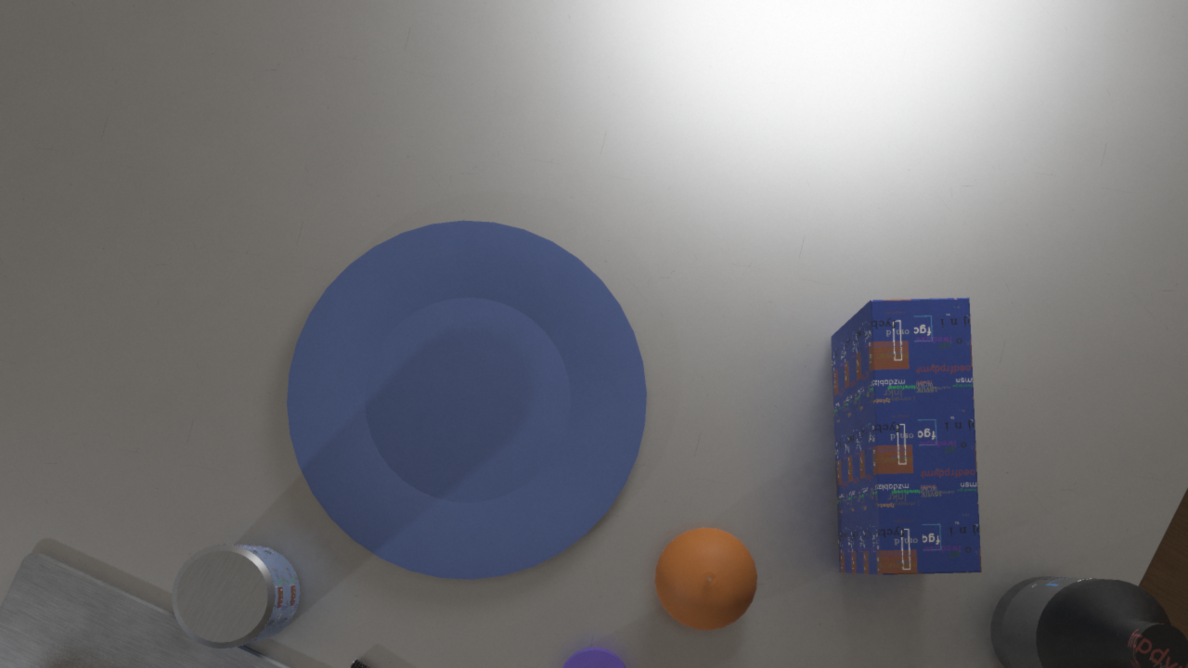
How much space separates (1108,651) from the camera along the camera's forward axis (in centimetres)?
120.9

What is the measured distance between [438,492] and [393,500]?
0.032 meters

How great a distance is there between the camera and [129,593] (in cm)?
144.8

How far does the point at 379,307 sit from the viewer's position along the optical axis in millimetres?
1464

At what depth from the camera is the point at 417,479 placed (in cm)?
145.7

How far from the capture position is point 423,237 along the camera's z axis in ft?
4.805

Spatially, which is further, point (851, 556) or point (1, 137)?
point (1, 137)

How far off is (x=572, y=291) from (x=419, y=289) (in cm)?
10.7

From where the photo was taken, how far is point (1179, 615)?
2.269 meters

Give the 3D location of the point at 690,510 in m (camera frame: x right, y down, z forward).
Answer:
(0.067, 0.123, 1.459)

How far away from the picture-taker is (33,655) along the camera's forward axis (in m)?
1.436

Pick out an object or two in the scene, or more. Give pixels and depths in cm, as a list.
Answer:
- can (235,595): 133.1 cm
- plate (466,400): 146.3 cm

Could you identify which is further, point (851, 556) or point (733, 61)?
point (733, 61)

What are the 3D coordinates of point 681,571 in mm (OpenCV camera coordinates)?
(58, 158, 1395)

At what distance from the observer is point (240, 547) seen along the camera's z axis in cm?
133.8

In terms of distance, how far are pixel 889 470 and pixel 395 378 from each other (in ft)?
1.262

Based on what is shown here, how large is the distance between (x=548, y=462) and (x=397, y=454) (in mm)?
106

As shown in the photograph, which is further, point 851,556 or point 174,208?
point 174,208
